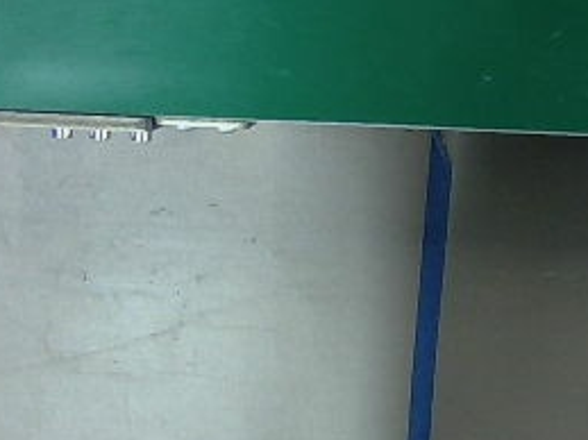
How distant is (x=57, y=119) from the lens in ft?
1.25

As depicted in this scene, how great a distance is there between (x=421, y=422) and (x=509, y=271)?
80 mm

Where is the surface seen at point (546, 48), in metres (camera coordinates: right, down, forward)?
(0.088, -0.060, 0.365)

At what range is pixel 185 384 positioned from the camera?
0.47 meters

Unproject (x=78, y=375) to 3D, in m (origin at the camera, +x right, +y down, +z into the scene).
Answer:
(-0.095, 0.069, 0.474)

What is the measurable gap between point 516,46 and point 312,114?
75 mm

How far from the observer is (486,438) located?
18.36 inches

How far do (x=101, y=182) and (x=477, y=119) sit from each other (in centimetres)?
17.2

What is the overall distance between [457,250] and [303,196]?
0.07 m

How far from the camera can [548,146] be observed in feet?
1.45

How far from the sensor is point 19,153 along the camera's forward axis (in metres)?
0.46

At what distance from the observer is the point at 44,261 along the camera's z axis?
1.525 ft

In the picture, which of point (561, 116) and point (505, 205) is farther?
point (505, 205)

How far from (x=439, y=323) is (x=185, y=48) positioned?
16.9 cm

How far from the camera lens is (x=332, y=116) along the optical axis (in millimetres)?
373

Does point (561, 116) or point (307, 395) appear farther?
point (307, 395)

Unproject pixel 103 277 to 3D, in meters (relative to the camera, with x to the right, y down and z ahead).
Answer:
(-0.082, 0.025, 0.465)

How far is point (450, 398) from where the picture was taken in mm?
464

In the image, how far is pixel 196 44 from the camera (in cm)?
37.2

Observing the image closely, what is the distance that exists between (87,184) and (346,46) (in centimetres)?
14.5

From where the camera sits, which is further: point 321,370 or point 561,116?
point 321,370
